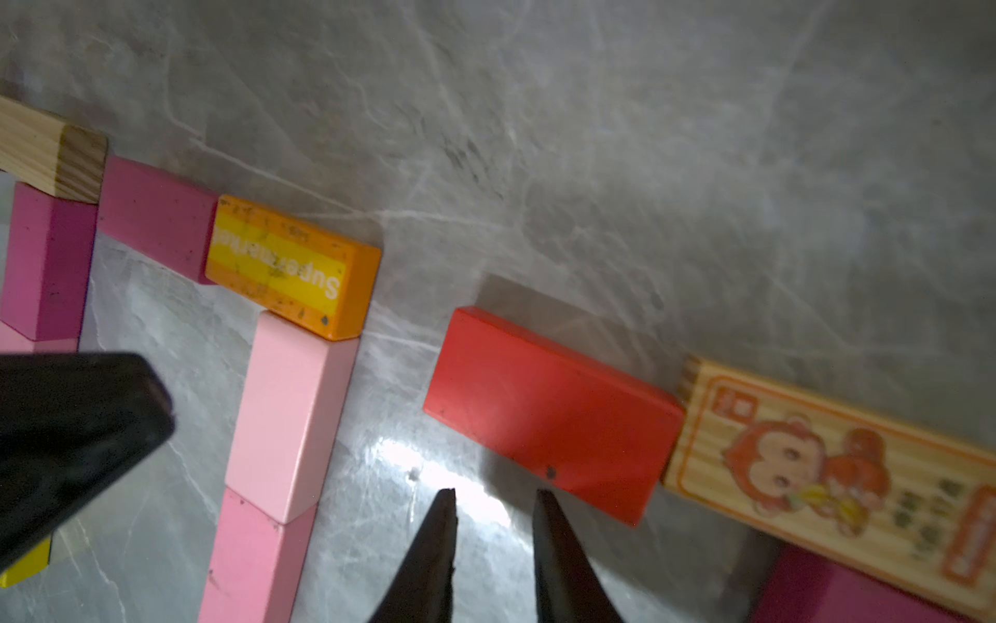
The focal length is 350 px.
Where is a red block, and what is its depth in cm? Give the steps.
Location: (550, 416)
Edges: (437, 359), (664, 466)
Apparent size = sqrt((664 - 437)^2 + (466 - 359)^2) = 251 px
Physical size ≈ 6.0 cm
Depth = focal length * physical size / apparent size = 350 * 6.0 / 251 = 8.4 cm
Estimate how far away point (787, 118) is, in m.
0.08
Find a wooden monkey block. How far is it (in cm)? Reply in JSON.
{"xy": [830, 474], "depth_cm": 7.1}
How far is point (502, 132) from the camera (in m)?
0.10
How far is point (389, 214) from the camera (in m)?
0.12
